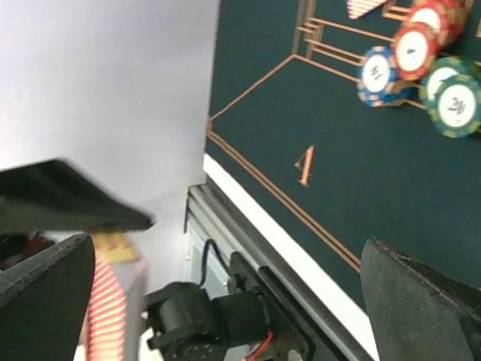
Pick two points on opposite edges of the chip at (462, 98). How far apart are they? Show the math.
True size ~ 3.9 cm
Opposite edges: (446, 136), (472, 77)
Apparent size = sqrt((472 - 446)**2 + (136 - 77)**2) = 64 px
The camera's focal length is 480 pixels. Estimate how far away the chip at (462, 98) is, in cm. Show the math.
Depth = focal length * true size / apparent size = 480 * 3.9 / 64 = 29.2 cm
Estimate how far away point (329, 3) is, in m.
0.441
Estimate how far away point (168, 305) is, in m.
0.528
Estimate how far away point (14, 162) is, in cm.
68.5
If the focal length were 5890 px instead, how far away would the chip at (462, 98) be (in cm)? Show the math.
Depth = focal length * true size / apparent size = 5890 * 3.9 / 64 = 358.9 cm
